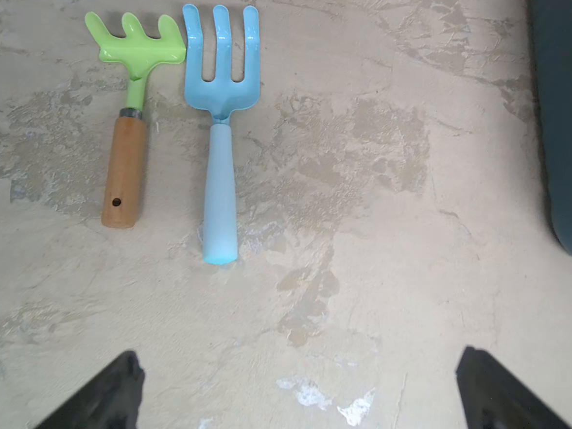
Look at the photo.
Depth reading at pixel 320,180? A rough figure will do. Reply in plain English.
I'd estimate 28 centimeters.
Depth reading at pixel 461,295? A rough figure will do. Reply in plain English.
I'd estimate 26 centimeters.
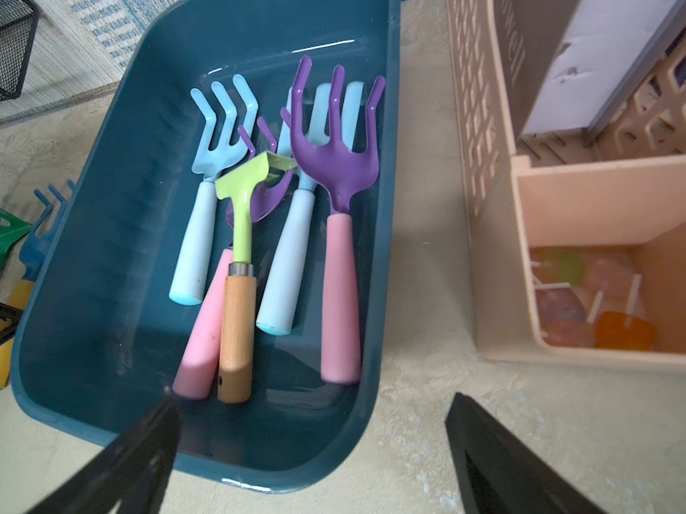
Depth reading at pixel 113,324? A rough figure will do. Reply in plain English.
I'd estimate 23 centimeters.
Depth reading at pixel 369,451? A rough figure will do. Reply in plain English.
I'd estimate 18 centimeters.
